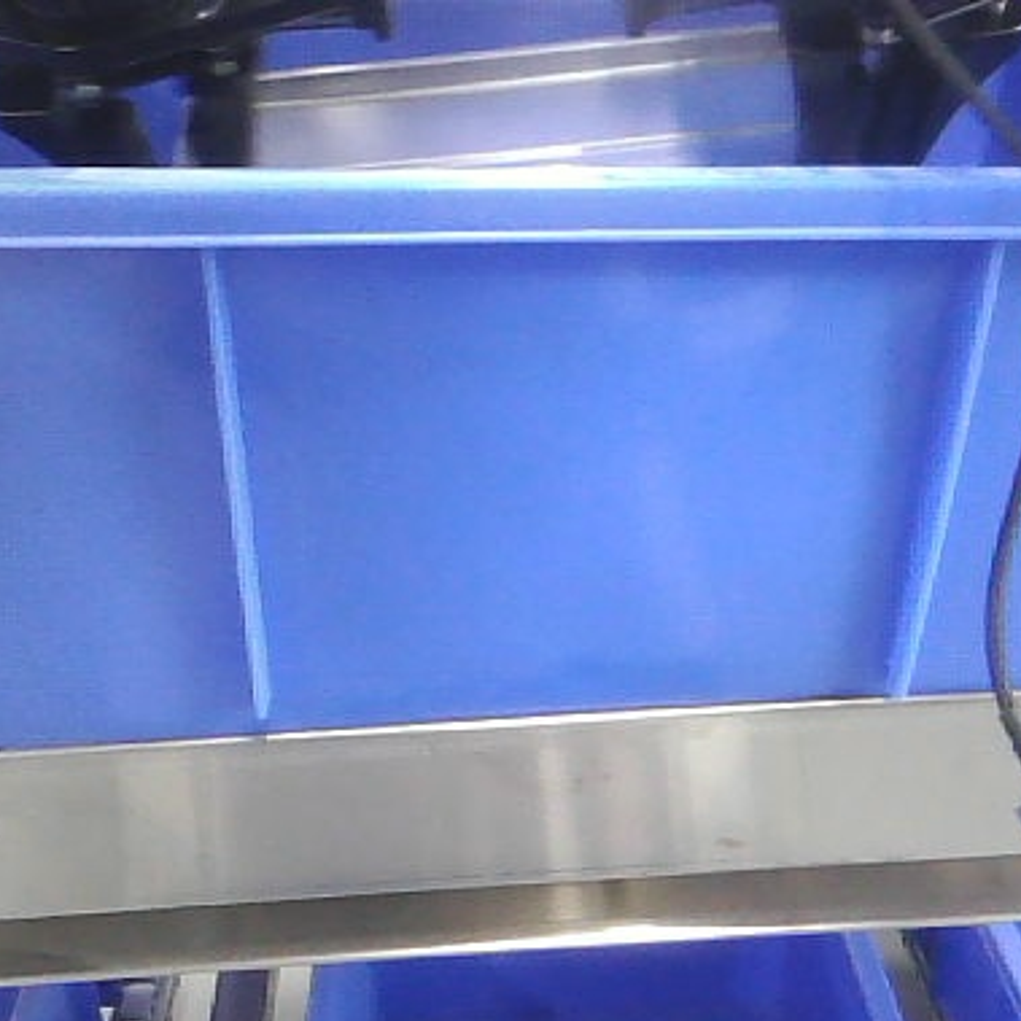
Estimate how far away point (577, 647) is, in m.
0.39
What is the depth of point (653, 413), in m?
0.35
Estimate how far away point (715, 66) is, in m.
0.49
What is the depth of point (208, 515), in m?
0.36
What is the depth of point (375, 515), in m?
0.36
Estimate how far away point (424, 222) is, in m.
0.31
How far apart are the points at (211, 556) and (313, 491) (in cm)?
3.5
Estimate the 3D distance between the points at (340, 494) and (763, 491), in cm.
11.6
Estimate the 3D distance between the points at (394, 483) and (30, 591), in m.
0.11
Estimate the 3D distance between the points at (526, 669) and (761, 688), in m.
0.07
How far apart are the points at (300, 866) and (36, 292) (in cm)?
19.4
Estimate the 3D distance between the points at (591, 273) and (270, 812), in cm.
19.4
